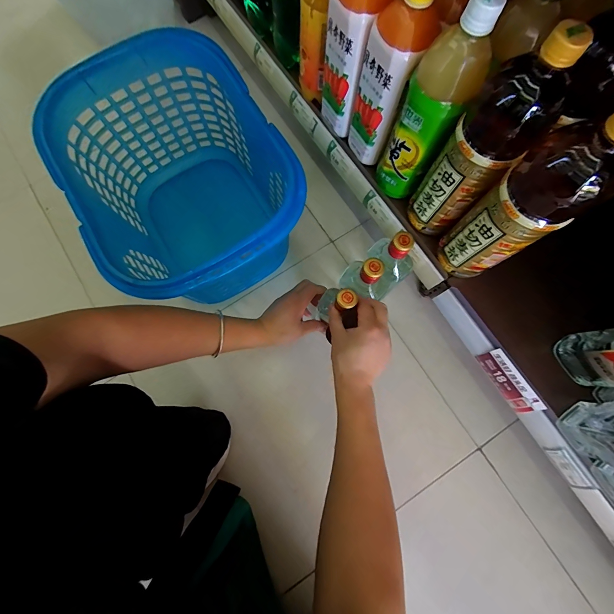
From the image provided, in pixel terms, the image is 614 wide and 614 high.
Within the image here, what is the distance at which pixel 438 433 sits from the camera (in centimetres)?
61.0

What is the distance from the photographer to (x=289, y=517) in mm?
584

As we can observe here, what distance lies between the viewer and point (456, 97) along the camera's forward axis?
13.81 inches

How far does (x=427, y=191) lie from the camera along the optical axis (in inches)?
17.50

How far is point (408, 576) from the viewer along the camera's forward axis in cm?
56.7

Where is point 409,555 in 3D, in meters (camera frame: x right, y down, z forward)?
(0.189, 0.459, 0.570)

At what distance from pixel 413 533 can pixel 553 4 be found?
0.781m

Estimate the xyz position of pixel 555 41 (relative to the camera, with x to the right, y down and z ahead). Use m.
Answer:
(0.204, -0.218, 0.253)

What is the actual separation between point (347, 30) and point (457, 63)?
156mm

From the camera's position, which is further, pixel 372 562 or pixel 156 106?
pixel 156 106

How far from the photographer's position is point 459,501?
58.0cm

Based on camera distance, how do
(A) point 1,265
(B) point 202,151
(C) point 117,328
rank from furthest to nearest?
(A) point 1,265 → (B) point 202,151 → (C) point 117,328

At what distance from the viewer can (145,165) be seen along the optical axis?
669 millimetres

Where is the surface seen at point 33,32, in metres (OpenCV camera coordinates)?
(-0.729, -0.731, 0.823)

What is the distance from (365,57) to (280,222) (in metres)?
0.236

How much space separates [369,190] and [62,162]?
49.9cm

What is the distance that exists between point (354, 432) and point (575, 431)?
33.8cm

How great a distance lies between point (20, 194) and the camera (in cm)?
74.5

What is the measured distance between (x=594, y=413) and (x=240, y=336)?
0.506m

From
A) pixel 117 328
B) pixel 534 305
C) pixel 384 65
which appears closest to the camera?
pixel 117 328

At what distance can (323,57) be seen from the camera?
471 mm

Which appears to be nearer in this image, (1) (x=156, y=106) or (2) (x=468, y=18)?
(2) (x=468, y=18)

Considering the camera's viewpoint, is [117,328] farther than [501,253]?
No
